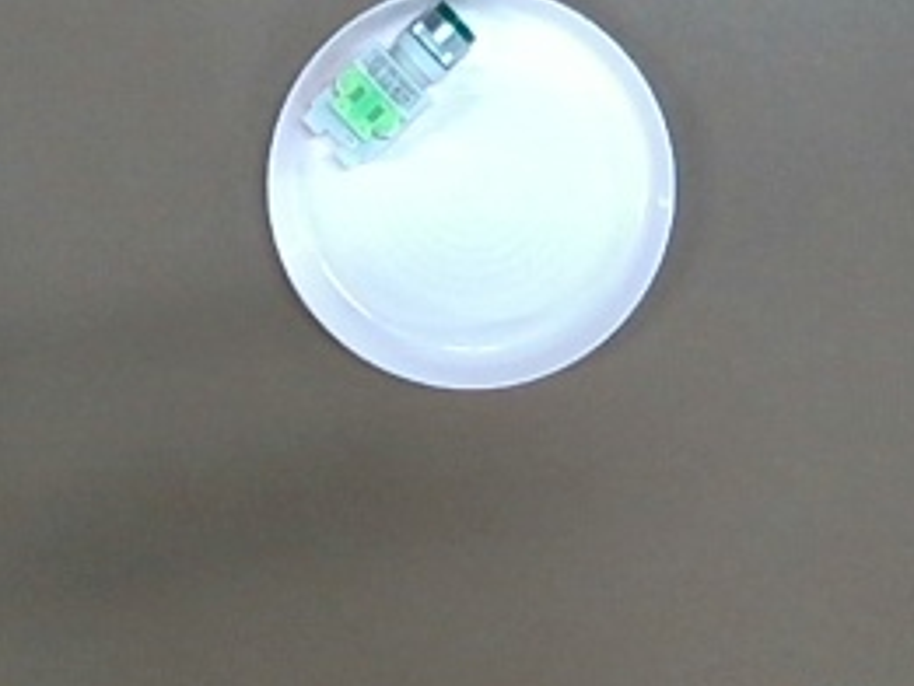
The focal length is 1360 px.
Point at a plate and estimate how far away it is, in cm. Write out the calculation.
Position in the image: (478, 257)
Endpoints: (267, 185), (674, 185)
Span in pixels = 674 - 267 = 407 px
Real span ≈ 18.6 cm
Depth = focal length · real span / span in pixels = 1360 · 18.6 / 407 = 62.2 cm
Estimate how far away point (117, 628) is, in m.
0.657
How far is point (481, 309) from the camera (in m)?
0.633
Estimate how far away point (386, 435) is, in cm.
64.4
